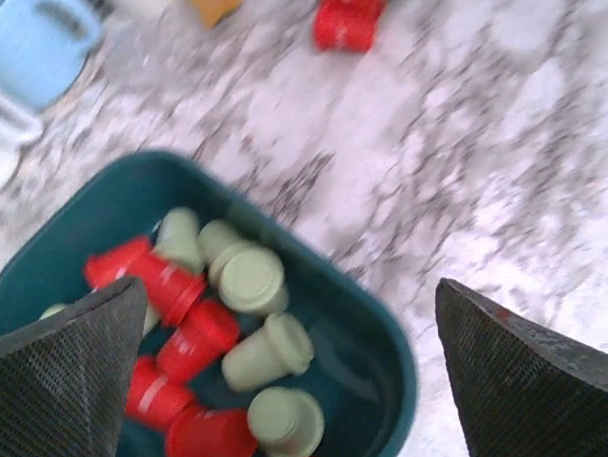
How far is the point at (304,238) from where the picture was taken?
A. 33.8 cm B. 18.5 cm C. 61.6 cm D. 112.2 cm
A.
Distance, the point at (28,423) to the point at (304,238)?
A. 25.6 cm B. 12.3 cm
A.
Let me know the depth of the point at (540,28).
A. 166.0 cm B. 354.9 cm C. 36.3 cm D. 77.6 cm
C.
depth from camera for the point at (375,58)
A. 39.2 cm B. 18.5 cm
A.
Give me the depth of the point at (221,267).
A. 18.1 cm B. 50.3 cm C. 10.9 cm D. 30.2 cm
D.
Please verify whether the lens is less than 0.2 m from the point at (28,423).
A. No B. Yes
B.
